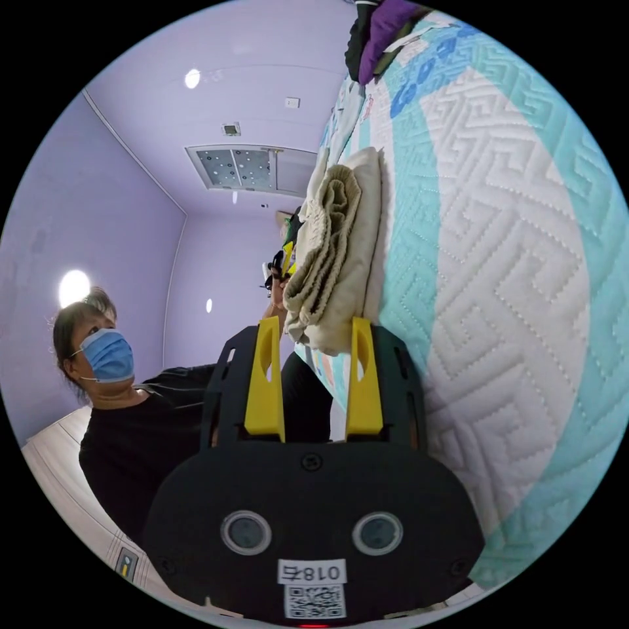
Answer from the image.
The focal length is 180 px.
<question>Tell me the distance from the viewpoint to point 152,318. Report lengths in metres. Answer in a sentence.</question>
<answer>From the viewpoint of this photo, point 152,318 is 2.38 m away.</answer>
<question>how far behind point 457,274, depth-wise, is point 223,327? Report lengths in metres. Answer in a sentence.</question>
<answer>The offset in depth of point 223,327 relative to point 457,274 is 2.89 m.</answer>
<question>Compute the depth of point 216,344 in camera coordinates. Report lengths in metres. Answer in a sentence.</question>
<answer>Looking through the camera, point 216,344 is about 2.95 m away.</answer>
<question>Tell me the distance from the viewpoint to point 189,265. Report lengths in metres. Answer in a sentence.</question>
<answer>Along the camera's viewing axis, point 189,265 is 2.80 m out.</answer>
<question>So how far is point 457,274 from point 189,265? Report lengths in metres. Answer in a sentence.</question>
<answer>The real-world distance between point 457,274 and point 189,265 is approximately 3.74 m.</answer>
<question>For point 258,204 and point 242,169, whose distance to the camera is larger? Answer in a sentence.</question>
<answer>Seen from the camera, of point 258,204 and point 242,169 the further one is point 258,204.</answer>
